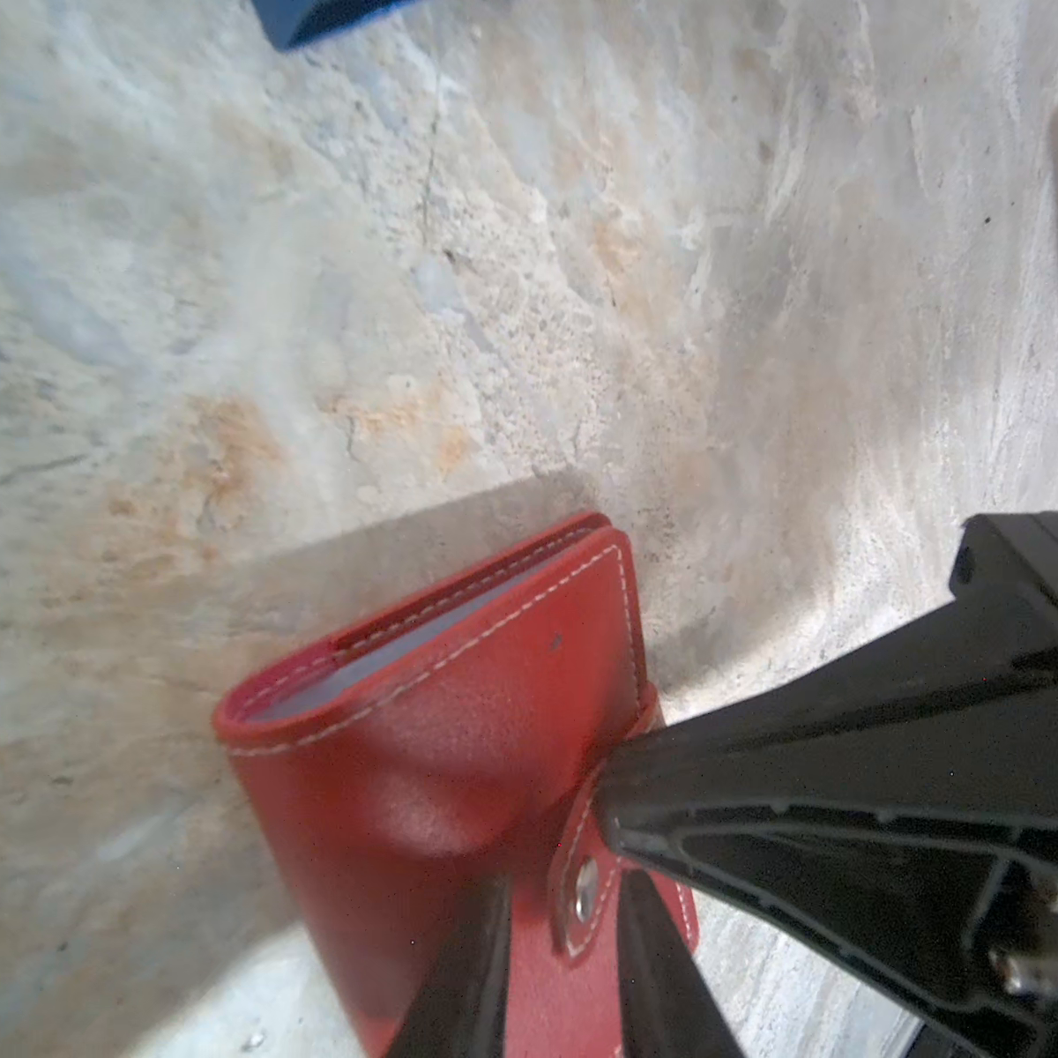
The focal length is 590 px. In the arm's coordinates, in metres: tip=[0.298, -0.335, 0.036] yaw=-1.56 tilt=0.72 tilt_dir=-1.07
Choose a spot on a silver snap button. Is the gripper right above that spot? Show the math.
Silver snap button: pixel (585, 884)
Spot straight below the gripper: (527, 870)
Gap right in the picture ≈ 0.013 m
Gap up in the picture ≈ -0.009 m
Picture right, in the arm's axes = (cos(yaw), sin(yaw)) = (cos(-1.56), sin(-1.56)) = (0.011, -1.000)
Picture up, in the arm's axes = (-sin(yaw), cos(yaw)) = (1.000, 0.011)
Move = gap right * picture right + gap up * picture up = 0.013 * (0.011, -1.000) + (-0.009) * (1.000, 0.011) = (-0.009, -0.013) m
Goal = tip + move = (0.298, -0.335) + (-0.009, -0.013) = (0.289, -0.348) m
Length of the move = sqrt((-0.009)^2 + (-0.013)^2) = 0.016 m
Lined up (within 0.02 m)? 0.016 < 0.02, so yes
